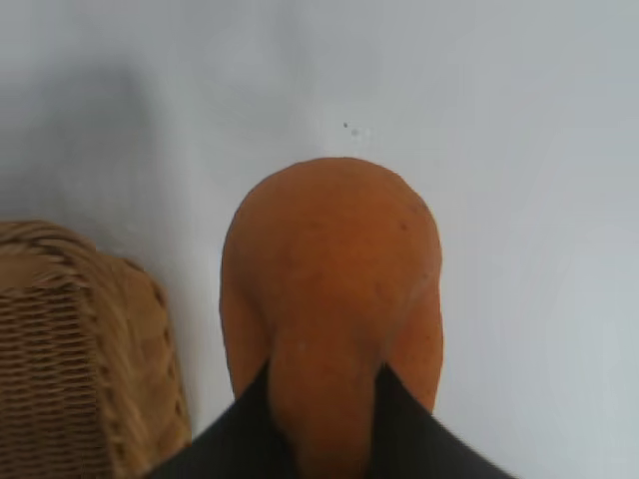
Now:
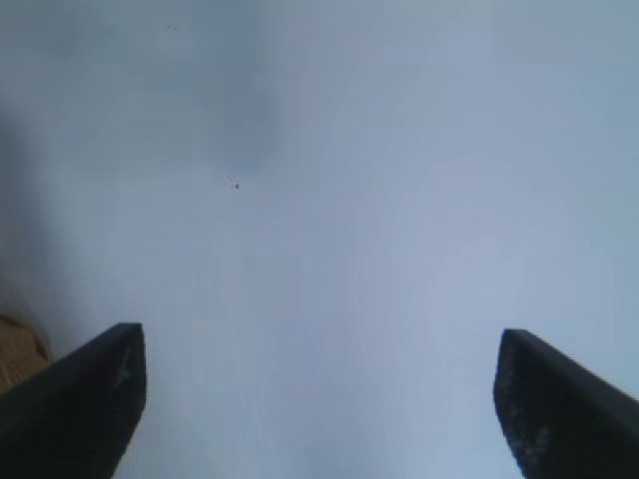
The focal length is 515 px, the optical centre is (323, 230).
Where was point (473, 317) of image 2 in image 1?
out of view
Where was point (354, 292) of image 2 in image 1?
[495, 246]
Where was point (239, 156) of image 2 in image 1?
[370, 91]
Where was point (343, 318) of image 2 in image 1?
[481, 276]
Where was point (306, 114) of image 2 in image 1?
[445, 43]
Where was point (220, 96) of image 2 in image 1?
[354, 29]
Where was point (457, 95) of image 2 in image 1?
out of view
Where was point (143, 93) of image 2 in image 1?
[279, 30]
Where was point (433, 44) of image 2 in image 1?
out of view
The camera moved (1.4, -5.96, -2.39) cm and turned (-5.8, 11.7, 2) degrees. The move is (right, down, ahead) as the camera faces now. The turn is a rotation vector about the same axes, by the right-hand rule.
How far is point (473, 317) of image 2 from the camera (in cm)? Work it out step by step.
In image 1: out of view, so can't triangulate
Depth by eye ≈ 31.6 cm
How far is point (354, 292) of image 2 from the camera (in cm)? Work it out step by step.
In image 1: (495, 246)
Lens distortion: small
Corrected for the turn = (495, 246) rotated by (5.8, -11.7, -2) degrees = (384, 190)
Shift in y = 190 - 292 = -102 px
Pixels from centre = 190 - 230 = -40 px
Depth = (focal length · move down - pixels from centre · move ahead) / shift = (515 · (-5.96) - (-40) · (-2.39)) / (-102) = (-3069.4 - 95.6) / (-102) = -3165 / (-102) = 31.0 cm
